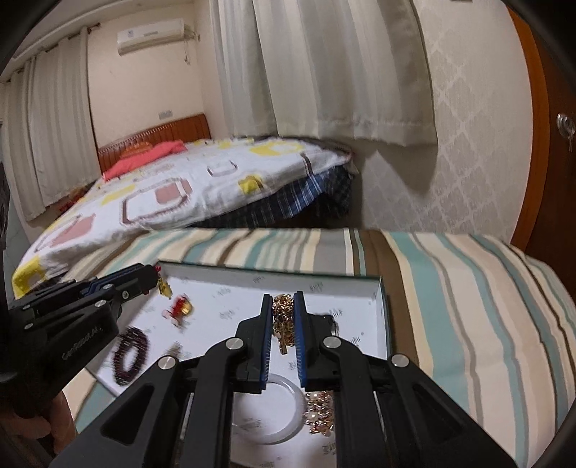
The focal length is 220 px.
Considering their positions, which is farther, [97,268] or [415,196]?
[415,196]

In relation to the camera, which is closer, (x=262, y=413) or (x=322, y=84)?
(x=262, y=413)

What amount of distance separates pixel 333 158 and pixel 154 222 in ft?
2.29

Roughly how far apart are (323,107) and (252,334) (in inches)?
34.77

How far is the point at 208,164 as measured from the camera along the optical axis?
84.6 cm

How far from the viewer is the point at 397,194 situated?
0.76 meters

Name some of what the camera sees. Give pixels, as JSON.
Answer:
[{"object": "dark bead bracelet", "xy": [131, 355]}, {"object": "gold chain", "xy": [283, 324]}, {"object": "white bangle", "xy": [288, 414]}]

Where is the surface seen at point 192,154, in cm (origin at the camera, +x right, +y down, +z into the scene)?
(-61.1, -63.2, 134.2)

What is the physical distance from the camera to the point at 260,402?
16.2 centimetres

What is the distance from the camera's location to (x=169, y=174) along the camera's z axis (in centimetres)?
85.8

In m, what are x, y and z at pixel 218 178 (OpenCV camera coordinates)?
(-0.221, -0.241, 0.736)

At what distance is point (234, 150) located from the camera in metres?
1.05

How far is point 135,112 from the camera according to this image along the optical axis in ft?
5.83

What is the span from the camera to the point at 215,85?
5.899ft

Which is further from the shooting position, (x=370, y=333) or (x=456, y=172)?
(x=456, y=172)

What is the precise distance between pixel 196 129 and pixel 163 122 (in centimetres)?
43.1

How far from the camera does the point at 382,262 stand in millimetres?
291

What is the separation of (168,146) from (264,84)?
1.28m
